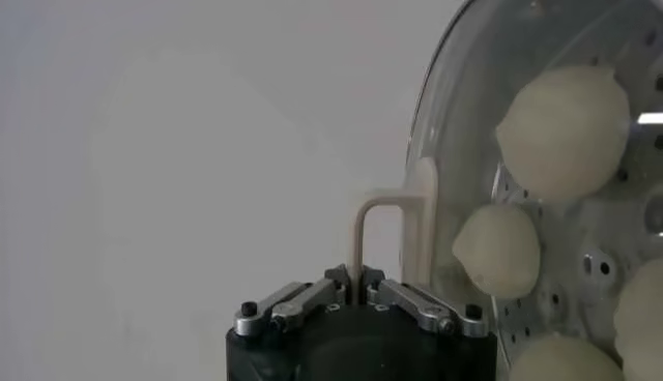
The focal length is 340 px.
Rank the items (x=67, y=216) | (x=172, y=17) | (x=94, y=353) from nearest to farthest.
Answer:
1. (x=172, y=17)
2. (x=67, y=216)
3. (x=94, y=353)

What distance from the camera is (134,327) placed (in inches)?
21.04

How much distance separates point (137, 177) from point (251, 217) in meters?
0.17

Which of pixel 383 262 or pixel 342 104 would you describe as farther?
pixel 383 262

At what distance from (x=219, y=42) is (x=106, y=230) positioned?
32.1cm

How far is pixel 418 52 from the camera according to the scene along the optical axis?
44.6 cm

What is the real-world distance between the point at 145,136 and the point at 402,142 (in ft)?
1.16

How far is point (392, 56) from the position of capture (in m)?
0.45

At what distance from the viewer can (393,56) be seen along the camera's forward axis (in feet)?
1.47

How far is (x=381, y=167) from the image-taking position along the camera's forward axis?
475 millimetres

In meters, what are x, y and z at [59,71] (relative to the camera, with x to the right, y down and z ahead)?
(-0.382, -0.167, 0.470)

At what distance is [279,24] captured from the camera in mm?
433

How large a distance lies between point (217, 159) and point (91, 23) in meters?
0.25

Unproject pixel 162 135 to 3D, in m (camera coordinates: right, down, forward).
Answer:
(-0.233, -0.078, 0.462)

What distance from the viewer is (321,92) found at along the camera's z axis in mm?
454

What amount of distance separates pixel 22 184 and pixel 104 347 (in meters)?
0.28

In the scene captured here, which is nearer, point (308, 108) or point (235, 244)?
point (308, 108)

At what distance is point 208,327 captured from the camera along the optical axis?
20.70 inches

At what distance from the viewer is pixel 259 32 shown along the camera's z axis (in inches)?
17.11

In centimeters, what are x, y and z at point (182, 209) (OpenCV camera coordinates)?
(-21.5, 2.5, 48.5)

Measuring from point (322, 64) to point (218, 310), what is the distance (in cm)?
39.0

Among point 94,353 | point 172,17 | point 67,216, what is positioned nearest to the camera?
point 172,17
